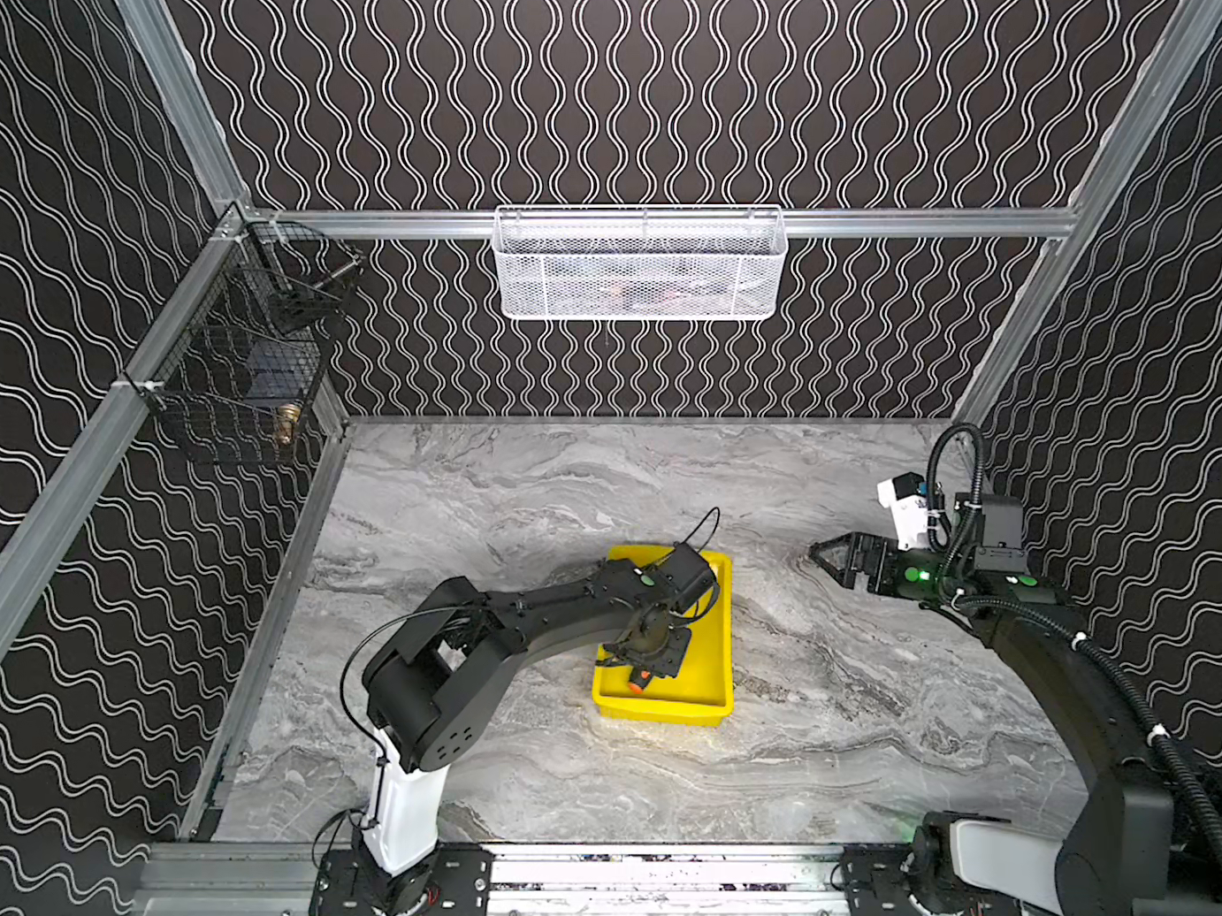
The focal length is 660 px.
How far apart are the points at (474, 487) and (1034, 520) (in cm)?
92.7
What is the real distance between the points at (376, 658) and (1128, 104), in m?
1.090
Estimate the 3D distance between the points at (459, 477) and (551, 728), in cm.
47.2
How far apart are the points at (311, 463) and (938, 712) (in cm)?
109.2
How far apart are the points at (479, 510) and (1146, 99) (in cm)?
106.2
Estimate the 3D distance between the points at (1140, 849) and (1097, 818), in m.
0.027
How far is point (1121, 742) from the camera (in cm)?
45.3
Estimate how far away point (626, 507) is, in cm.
110.5
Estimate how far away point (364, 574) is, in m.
1.027
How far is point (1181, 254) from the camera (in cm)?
78.6
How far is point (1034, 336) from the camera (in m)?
1.073
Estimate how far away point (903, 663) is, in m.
0.934
